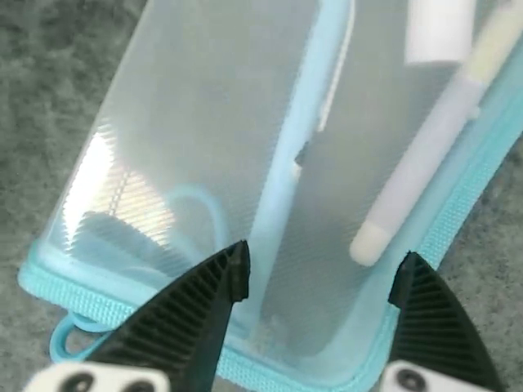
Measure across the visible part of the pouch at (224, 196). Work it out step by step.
Actual size: about 15.7 cm
Edges: (61, 196), (478, 196)
Size in pixels = 478 - 61 = 417 px
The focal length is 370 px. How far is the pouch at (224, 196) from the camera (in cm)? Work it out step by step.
Distance = focal length * actual size / size in pixels = 370 * 15.7 / 417 = 13.9 cm
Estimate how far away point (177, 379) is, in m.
0.076
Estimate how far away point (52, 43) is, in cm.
12.3
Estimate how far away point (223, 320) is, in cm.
10.8
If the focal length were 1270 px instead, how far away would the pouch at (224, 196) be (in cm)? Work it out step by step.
Distance = focal length * actual size / size in pixels = 1270 * 15.7 / 417 = 47.8 cm
